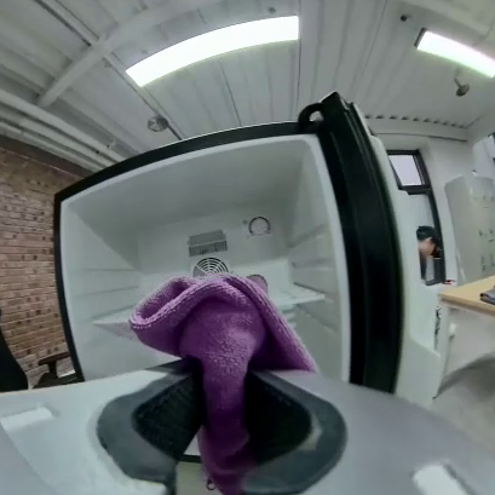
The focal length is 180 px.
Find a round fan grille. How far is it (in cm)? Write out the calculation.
Position in the image: (209, 266)
Edge pixels: (193, 269), (224, 263)
Size in the image = sqrt((224 - 193)**2 + (269 - 263)**2) = 32 px
Actual size ~ 6.8 cm
Distance from the camera = focal length * actual size / size in the image = 180 * 6.8 / 32 = 38.2 cm
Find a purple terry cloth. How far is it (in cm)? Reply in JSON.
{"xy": [223, 320], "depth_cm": 9.4}
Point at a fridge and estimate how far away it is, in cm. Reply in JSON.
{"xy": [341, 253], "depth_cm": 15.3}
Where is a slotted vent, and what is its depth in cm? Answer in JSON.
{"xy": [209, 242], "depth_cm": 38.3}
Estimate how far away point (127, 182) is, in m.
0.210
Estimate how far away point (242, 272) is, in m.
0.361
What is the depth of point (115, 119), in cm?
138.0
